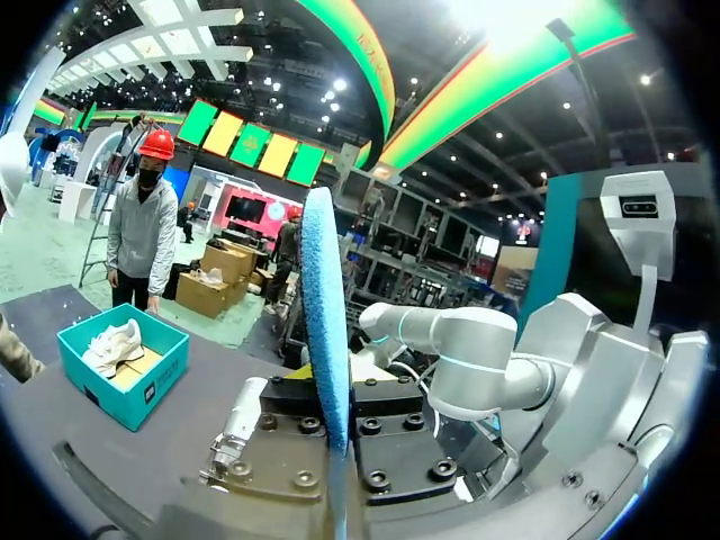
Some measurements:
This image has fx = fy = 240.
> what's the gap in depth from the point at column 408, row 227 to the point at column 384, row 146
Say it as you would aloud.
three hundred twenty-seven centimetres
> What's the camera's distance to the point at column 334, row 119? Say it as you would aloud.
five hundred seventy-eight centimetres
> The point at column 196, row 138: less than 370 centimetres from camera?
no
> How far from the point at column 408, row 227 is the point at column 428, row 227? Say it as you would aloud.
twenty-one centimetres
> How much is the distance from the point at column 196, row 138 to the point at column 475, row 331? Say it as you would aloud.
eight hundred thirty-three centimetres
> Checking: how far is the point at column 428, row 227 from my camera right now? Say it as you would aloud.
two hundred forty centimetres
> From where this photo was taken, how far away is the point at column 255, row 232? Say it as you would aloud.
six hundred five centimetres
